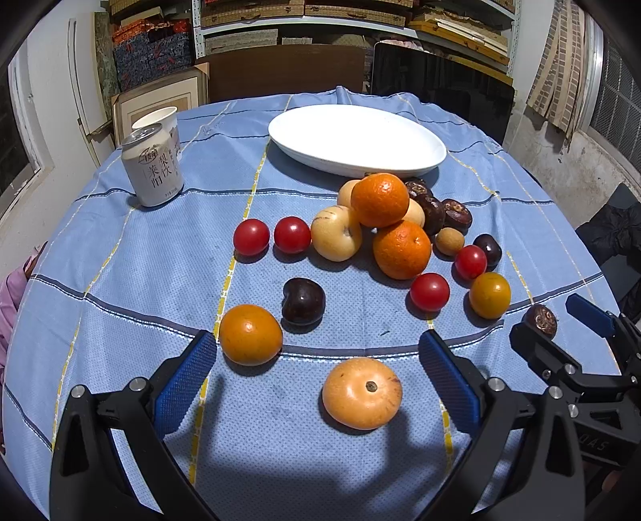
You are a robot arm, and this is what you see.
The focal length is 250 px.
- lens-to-drink can located at 152,164 distance: 20.7 cm
- the small orange fruit located at 250,334-the spot at 371,113 closer to camera: The small orange fruit located at 250,334
- the pale orange fruit located at 361,393 camera depth: 11.3 cm
- the empty white oval plate located at 356,138 vs the spot at 469,263 farther: The empty white oval plate located at 356,138
- farther object (the spot at 252,285 | the spot at 194,215): The spot at 194,215
